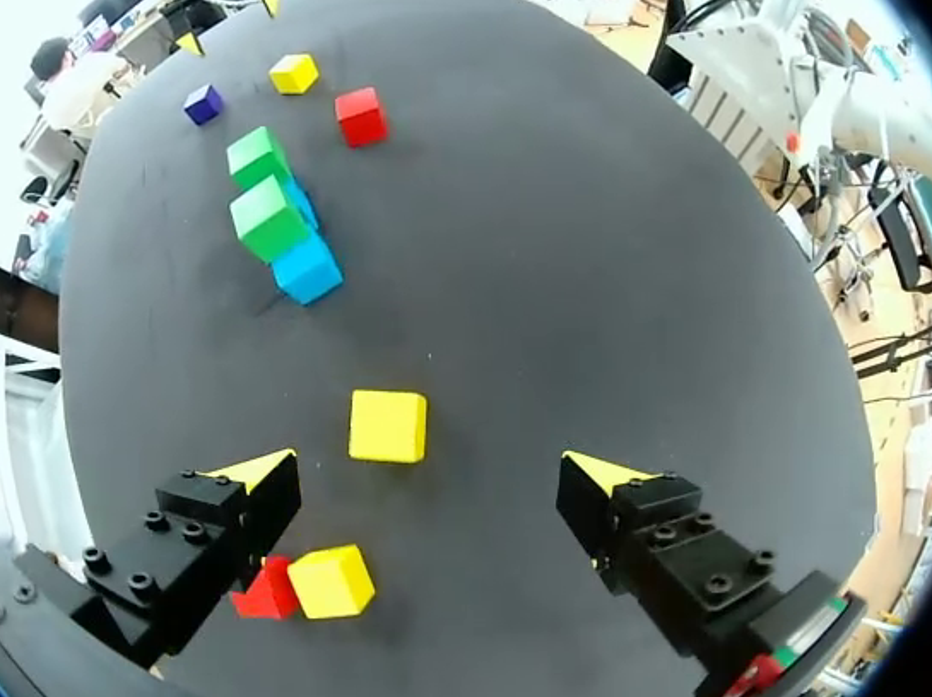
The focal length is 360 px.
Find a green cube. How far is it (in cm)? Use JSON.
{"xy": [271, 224], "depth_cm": 16.5}
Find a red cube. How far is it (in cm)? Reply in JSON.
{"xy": [359, 111], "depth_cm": 21.5}
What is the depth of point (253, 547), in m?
0.071
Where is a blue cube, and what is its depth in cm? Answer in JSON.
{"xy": [305, 274], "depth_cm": 18.6}
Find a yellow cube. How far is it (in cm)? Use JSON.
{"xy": [385, 419], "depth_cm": 15.8}
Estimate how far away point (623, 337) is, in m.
0.178
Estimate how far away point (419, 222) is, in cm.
21.5
